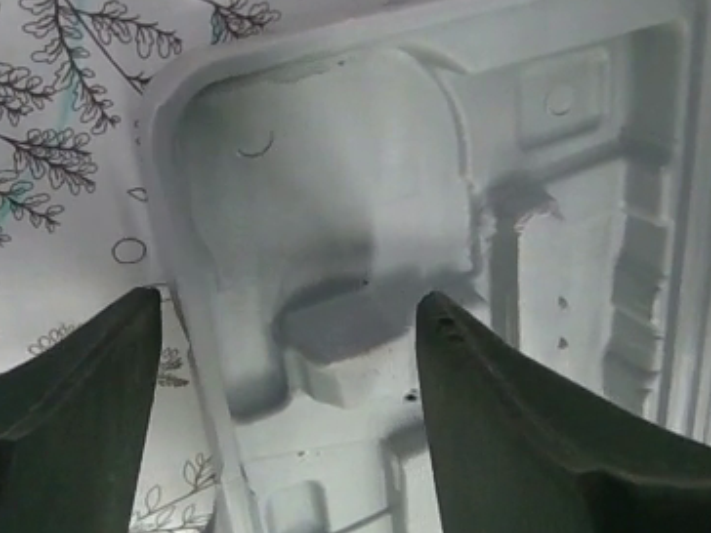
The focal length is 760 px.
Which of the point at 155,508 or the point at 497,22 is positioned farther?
the point at 155,508

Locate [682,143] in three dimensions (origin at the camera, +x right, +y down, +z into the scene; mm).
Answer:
(73, -28, 173)

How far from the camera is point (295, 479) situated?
6.99 inches

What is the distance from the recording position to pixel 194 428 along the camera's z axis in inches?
6.68

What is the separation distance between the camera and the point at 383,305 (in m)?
0.166

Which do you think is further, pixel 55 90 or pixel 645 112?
pixel 645 112

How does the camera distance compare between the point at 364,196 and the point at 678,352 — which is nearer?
the point at 364,196

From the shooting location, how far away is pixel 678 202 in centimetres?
18.1

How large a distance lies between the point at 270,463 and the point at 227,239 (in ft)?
0.178

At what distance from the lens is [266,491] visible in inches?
6.94

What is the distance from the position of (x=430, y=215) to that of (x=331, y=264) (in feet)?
0.081

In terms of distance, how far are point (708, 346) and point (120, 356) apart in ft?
0.511

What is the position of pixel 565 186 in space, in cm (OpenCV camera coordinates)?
(4.8, -1.9, 17.9)

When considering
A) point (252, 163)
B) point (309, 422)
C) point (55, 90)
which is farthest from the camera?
point (309, 422)

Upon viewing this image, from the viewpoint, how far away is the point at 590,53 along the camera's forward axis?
0.167m

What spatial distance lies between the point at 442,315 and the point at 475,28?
5.2cm

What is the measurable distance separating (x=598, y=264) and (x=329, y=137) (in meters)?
0.084

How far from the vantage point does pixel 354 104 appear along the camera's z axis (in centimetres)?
15.0

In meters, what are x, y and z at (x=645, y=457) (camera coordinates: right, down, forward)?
(0.027, 0.018, 0.075)

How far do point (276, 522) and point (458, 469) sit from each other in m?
0.079

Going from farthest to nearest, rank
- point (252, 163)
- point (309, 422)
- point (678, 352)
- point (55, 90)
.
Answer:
point (678, 352) → point (309, 422) → point (252, 163) → point (55, 90)

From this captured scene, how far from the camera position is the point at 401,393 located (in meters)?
0.176

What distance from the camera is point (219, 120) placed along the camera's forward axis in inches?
5.47
